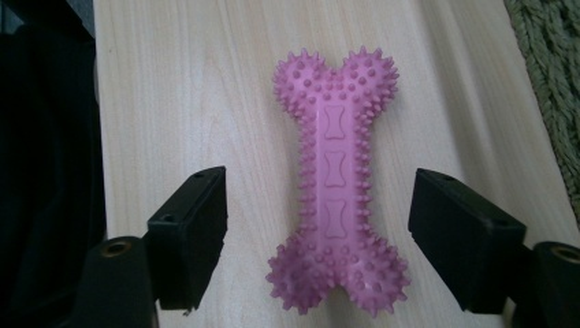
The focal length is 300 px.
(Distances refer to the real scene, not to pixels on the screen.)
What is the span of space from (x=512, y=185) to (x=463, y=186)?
8.2 centimetres

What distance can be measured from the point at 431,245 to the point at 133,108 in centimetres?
16.8

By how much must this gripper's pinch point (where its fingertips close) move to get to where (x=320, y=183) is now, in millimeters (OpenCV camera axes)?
(4, 2, 13)

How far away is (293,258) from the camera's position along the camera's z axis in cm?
12.1

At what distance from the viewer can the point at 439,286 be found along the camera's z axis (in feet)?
0.452

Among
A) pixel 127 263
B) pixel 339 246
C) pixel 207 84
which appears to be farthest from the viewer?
pixel 207 84

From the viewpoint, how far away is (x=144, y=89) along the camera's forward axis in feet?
0.572

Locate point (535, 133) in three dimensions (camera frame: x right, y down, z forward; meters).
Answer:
(0.121, -0.015, 0.145)

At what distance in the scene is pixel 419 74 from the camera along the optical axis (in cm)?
15.7

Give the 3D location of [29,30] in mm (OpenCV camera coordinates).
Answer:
(-250, -128, 284)

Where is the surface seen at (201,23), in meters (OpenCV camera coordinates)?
(-0.053, -0.084, 0.179)

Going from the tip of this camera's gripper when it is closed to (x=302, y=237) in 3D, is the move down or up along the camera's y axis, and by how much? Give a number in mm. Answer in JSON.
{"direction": "down", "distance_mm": 25}

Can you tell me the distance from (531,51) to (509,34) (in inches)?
0.62

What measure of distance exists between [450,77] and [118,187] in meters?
0.189

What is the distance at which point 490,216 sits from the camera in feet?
0.221

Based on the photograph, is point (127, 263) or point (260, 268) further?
point (260, 268)

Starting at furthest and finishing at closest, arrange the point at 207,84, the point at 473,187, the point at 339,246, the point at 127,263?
the point at 207,84
the point at 473,187
the point at 339,246
the point at 127,263

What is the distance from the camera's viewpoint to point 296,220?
0.151 m

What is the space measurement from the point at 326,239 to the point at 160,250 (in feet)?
0.230

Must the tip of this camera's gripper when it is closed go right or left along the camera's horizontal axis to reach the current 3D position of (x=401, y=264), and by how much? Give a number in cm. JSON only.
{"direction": "right", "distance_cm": 3.6}

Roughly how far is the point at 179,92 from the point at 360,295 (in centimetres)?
14.2

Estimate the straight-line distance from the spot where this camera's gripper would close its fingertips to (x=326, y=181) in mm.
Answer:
14

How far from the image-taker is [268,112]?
0.535ft

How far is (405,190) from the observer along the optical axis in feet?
0.484

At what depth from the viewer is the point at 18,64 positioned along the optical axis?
25.5cm

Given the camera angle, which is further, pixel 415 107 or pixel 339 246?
pixel 415 107

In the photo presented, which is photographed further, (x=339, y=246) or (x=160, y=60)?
(x=160, y=60)
